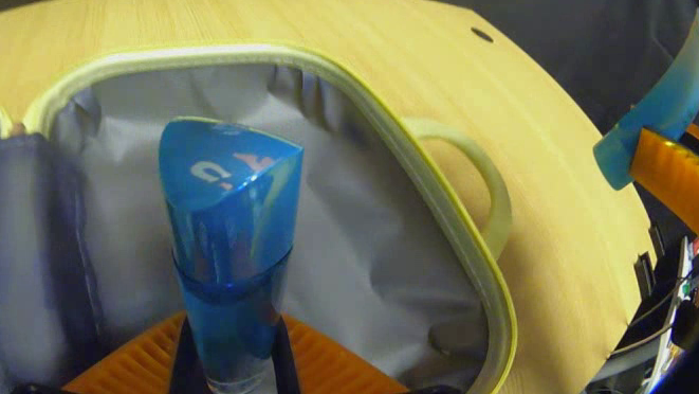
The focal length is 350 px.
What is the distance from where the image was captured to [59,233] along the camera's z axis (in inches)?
4.62

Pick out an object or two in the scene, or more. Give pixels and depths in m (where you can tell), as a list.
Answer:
- tube [665, 102]
- blue bottle [228, 229]: 0.068 m
- handle [475, 176]
- open suitcase [396, 123]: 0.224 m

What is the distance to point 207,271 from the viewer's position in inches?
2.97

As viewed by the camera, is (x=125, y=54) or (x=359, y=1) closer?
(x=125, y=54)

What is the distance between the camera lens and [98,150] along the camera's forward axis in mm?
190

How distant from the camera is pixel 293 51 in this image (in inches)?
8.88

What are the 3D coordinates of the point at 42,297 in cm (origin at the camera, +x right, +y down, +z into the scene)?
(-12.2, 5.4, 9.3)

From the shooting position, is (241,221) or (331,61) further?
(331,61)

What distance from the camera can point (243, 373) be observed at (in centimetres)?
12.6

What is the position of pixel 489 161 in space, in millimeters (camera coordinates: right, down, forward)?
(111, -28, 248)

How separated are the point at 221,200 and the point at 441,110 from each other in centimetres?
38.3

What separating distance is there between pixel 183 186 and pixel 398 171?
181mm

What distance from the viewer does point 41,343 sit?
83mm

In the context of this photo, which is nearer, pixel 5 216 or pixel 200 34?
pixel 5 216

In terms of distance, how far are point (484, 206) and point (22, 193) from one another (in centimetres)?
36.8

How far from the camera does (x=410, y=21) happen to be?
535mm

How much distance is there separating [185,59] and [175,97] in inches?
1.43

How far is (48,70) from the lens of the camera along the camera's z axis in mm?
217
